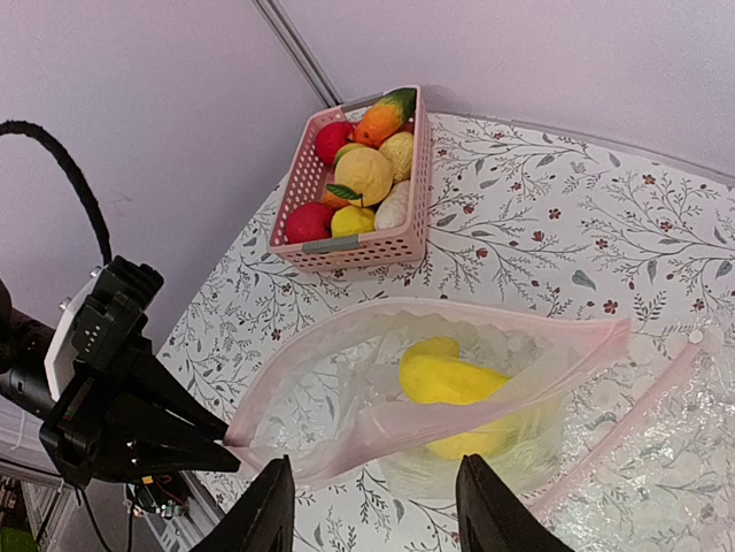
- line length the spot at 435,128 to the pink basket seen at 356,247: 29.0 centimetres
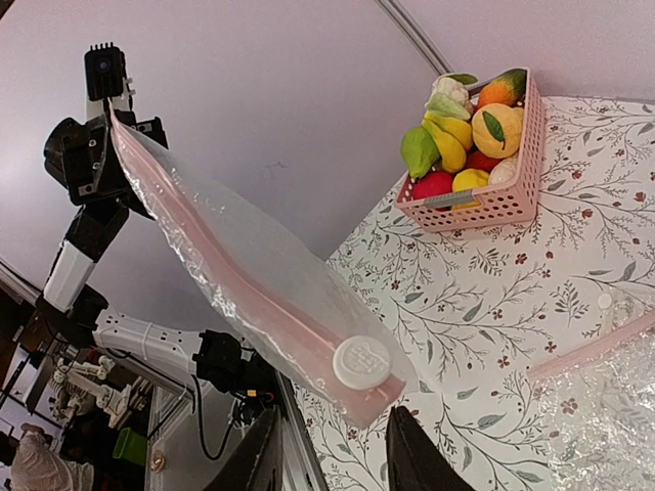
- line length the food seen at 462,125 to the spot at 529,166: 11.0 centimetres
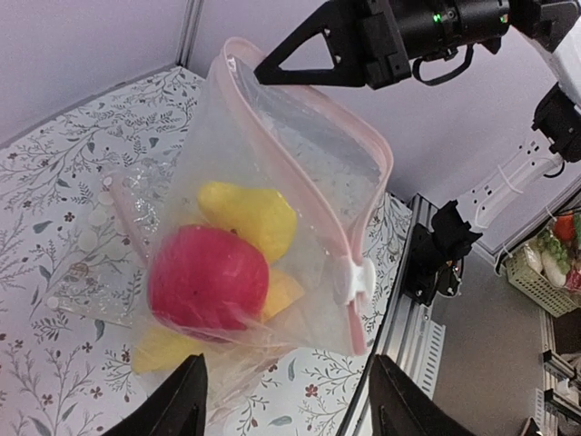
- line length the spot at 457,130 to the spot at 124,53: 77.5 centimetres
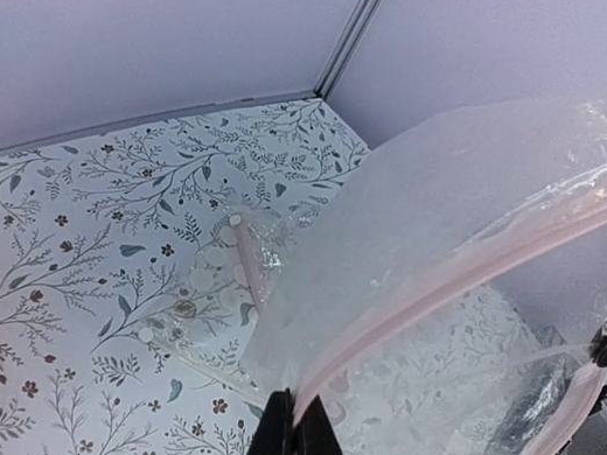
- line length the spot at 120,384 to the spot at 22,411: 10.8 centimetres
